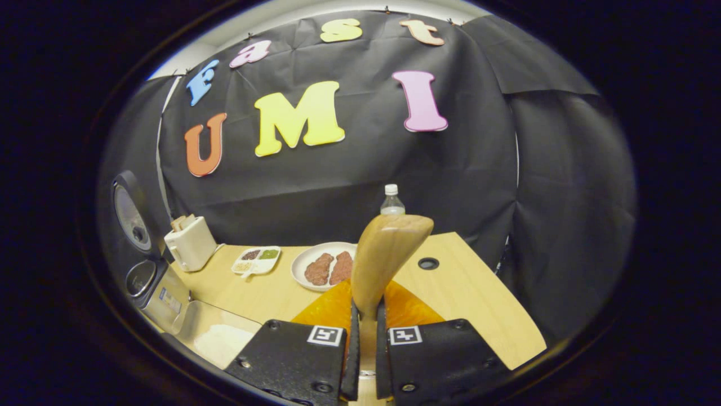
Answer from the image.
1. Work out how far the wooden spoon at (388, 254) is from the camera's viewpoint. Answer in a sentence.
The range from the camera to the wooden spoon at (388, 254) is 3.3 inches.
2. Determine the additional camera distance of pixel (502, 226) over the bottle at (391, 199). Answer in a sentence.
Along the viewing axis, pixel (502, 226) lies beyond the bottle at (391, 199) by 9.8 inches.
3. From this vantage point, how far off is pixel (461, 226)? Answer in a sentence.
In camera coordinates, pixel (461, 226) has a depth of 27.1 inches.
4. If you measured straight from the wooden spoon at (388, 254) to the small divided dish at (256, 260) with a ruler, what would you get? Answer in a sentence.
A straight line from the wooden spoon at (388, 254) to the small divided dish at (256, 260) would be 21.0 inches long.
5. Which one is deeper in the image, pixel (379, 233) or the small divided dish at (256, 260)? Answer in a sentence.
As for the small divided dish at (256, 260) and pixel (379, 233), the farther away is the small divided dish at (256, 260).
